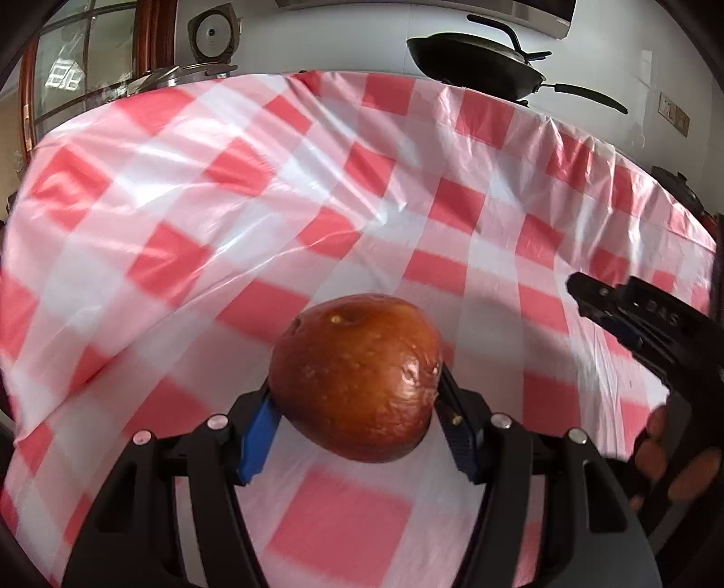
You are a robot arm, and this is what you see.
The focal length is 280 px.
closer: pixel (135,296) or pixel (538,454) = pixel (538,454)
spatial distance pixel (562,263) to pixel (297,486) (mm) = 360
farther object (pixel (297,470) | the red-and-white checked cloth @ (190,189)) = red-and-white checked cloth @ (190,189)
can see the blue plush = no
